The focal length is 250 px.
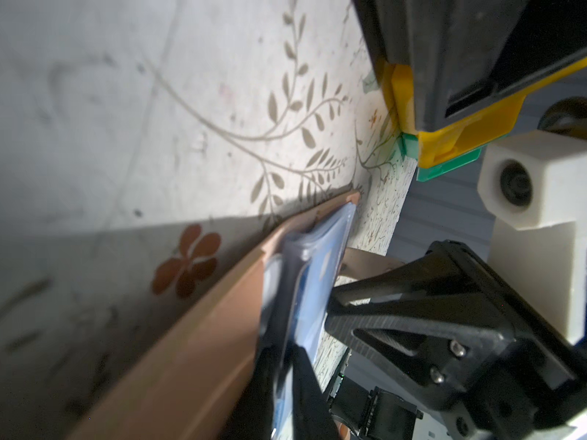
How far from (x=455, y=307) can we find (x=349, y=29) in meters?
0.115

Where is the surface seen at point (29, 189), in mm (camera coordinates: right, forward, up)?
(-30, 26, 3)

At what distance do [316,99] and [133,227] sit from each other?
0.063m

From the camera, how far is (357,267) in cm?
16.7

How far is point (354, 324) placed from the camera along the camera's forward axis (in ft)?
0.406

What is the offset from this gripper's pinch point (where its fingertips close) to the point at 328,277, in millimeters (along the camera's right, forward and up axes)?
(21, 20, 26)

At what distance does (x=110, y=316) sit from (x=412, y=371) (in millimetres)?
143

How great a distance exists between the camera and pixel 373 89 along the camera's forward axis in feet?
0.411

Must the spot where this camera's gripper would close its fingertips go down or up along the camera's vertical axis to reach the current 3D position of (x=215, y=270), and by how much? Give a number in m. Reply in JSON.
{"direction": "up", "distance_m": 0.039}

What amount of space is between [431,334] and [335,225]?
0.065 m

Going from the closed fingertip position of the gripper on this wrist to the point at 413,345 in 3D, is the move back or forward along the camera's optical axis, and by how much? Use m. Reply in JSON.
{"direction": "forward", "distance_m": 0.046}

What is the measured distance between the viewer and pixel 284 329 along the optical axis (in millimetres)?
84

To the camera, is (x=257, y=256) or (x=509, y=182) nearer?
(x=257, y=256)

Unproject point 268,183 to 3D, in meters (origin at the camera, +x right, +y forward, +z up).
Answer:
(-0.007, 0.069, 0.010)

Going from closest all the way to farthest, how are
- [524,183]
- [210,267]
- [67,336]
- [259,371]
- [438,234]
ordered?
[67,336] → [210,267] → [259,371] → [524,183] → [438,234]

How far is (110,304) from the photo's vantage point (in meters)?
0.039

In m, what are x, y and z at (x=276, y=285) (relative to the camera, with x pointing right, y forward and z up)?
(-0.006, 0.081, -0.020)

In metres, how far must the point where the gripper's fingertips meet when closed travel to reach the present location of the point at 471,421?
0.098

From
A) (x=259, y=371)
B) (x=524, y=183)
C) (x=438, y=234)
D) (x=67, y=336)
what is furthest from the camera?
(x=438, y=234)

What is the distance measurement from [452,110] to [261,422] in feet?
0.411

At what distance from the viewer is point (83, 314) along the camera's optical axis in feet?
0.117

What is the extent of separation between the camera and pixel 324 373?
319 millimetres

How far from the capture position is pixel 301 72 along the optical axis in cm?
6.6

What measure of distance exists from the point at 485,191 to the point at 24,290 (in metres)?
0.151

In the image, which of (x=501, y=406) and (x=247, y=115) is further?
(x=501, y=406)

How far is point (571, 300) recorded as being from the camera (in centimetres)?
10.5

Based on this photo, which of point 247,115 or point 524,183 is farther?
point 524,183
